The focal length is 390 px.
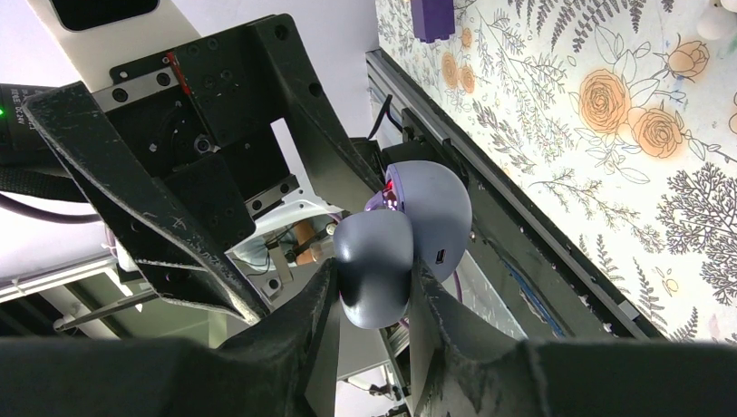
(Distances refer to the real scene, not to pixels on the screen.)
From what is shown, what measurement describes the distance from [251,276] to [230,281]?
0.852 meters

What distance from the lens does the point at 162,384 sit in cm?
3.1

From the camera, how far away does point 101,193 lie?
0.534 feet

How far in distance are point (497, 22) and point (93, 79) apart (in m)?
0.284

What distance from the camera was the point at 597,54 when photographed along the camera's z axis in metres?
0.230

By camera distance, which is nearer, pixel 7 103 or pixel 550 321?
pixel 7 103

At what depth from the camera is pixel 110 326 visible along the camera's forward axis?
9.656 feet

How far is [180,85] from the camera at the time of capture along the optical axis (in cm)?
19.4

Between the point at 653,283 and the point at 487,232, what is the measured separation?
0.213 metres

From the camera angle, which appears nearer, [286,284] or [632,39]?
[632,39]

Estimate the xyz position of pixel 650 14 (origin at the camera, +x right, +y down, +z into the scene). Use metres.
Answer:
(0.141, -0.097, 0.193)

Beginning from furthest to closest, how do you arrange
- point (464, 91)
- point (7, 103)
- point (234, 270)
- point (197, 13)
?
point (197, 13) → point (464, 91) → point (7, 103) → point (234, 270)

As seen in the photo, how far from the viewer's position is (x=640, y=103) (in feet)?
0.695

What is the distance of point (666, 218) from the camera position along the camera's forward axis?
21.5 centimetres

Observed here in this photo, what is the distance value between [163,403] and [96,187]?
163 mm

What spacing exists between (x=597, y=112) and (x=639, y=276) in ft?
0.355

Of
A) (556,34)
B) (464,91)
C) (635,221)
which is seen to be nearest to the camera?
(635,221)

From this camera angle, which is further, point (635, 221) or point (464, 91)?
point (464, 91)

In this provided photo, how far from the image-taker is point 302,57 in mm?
204

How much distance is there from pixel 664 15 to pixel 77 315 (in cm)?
341.0

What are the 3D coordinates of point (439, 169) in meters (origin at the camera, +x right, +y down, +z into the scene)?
(0.025, -0.014, 0.139)

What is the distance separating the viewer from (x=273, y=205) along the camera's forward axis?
23.7cm

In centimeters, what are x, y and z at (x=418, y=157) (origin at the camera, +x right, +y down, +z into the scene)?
(6.6, -6.8, 52.2)
